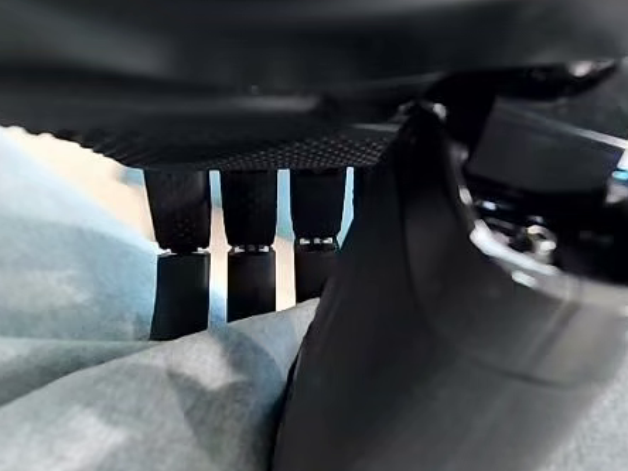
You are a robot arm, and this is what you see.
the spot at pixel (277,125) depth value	66 mm
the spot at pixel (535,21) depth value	48 mm
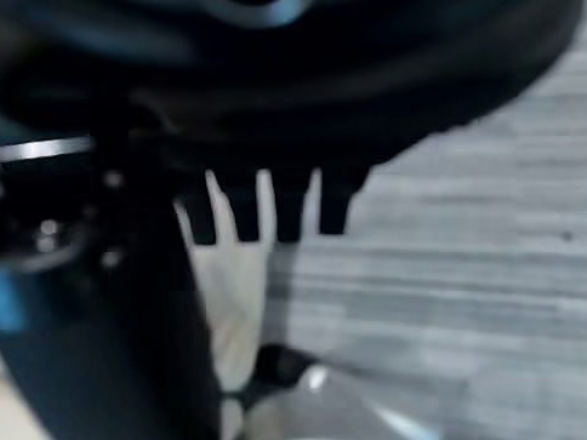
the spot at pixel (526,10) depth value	54 mm
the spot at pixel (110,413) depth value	57 mm
